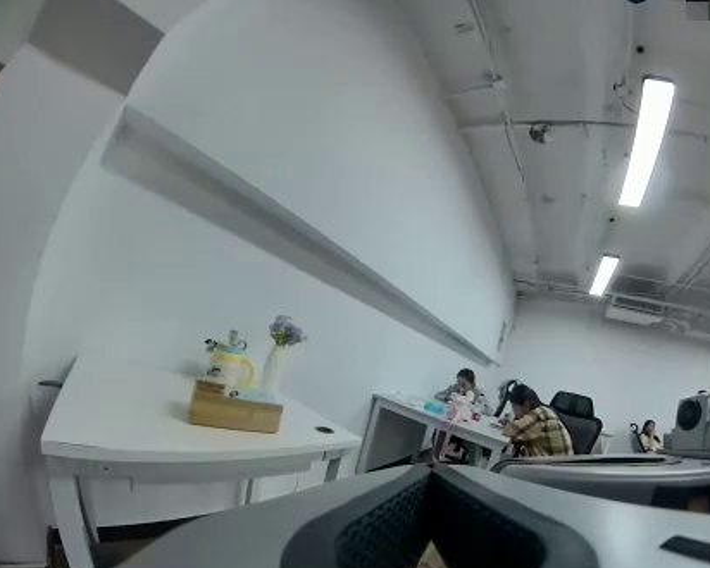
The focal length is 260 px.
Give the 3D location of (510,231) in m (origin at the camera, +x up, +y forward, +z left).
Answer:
(0.784, 3.078, -2.003)

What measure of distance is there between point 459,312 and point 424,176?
130.9 centimetres

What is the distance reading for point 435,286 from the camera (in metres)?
1.984

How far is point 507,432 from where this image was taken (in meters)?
1.209

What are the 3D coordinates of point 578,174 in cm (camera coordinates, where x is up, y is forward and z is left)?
(126.4, 201.7, -214.4)

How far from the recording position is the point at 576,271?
321.5 centimetres

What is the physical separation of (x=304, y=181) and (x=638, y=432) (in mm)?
5275

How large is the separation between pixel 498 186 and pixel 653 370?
13.514ft

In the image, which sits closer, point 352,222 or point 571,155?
point 352,222

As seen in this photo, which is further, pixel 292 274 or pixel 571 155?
pixel 571 155

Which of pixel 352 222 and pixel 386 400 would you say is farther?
pixel 386 400

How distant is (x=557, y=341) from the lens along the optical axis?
3608mm

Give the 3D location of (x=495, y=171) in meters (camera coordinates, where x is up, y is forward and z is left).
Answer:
(1.233, 2.402, -1.361)

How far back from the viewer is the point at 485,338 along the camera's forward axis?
10.129ft

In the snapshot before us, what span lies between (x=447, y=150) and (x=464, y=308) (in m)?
1.484

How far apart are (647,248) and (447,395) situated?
332.6 cm

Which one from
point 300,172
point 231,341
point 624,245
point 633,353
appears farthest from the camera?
point 633,353

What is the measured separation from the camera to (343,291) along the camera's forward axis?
60.89 inches

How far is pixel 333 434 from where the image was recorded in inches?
30.15

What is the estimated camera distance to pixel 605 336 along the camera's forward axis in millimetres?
3109

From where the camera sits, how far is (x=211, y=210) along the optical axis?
1028mm

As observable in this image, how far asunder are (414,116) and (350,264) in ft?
3.560

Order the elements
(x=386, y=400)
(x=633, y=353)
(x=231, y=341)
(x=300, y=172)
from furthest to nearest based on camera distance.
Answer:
1. (x=633, y=353)
2. (x=386, y=400)
3. (x=300, y=172)
4. (x=231, y=341)
